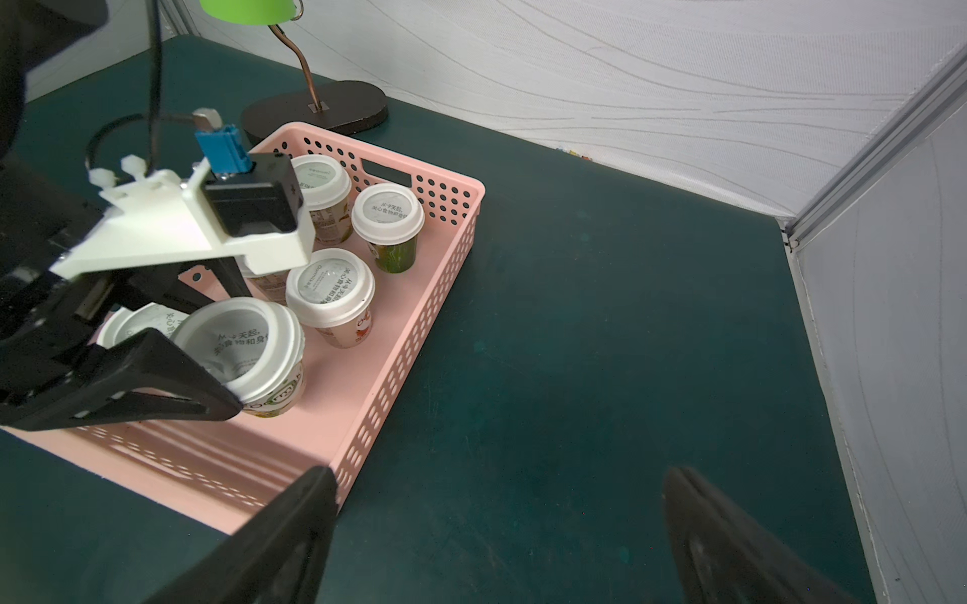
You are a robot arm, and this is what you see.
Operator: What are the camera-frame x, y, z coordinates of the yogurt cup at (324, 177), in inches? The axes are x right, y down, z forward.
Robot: (-7.3, -4.8, 14.6)
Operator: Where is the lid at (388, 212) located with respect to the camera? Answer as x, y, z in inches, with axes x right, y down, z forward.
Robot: (-4.4, -3.2, 14.2)
